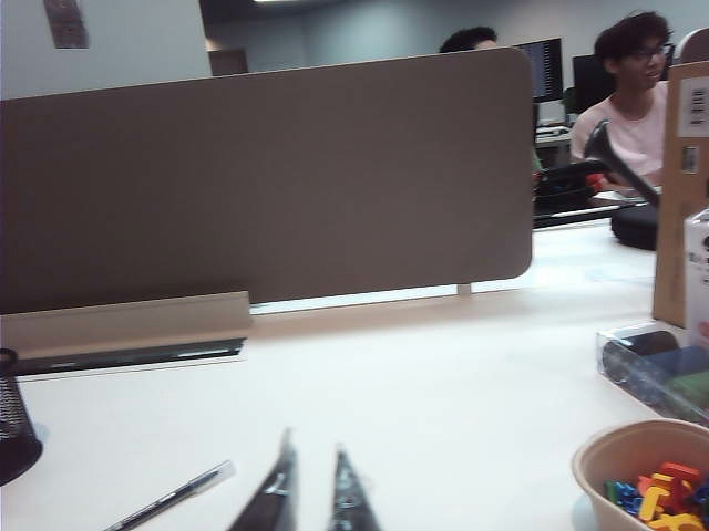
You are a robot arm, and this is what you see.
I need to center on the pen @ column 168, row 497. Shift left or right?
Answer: Easy: left.
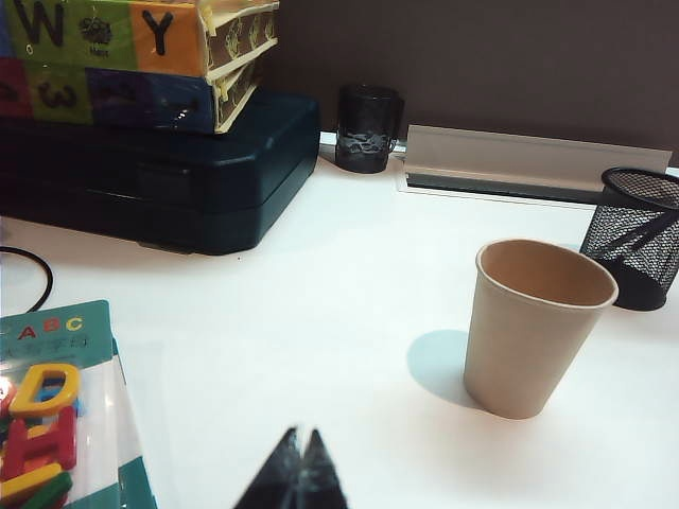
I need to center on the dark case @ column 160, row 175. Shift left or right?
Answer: Easy: left.
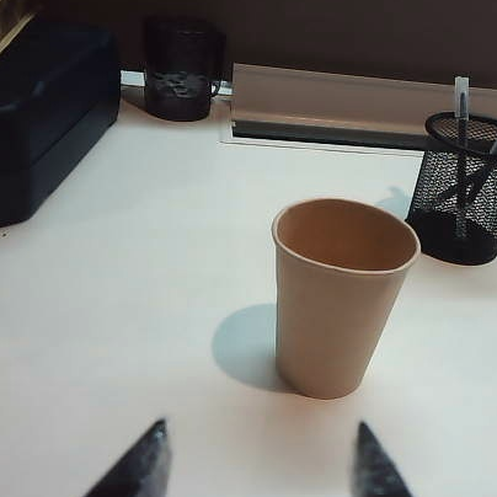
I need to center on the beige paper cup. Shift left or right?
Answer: Easy: right.
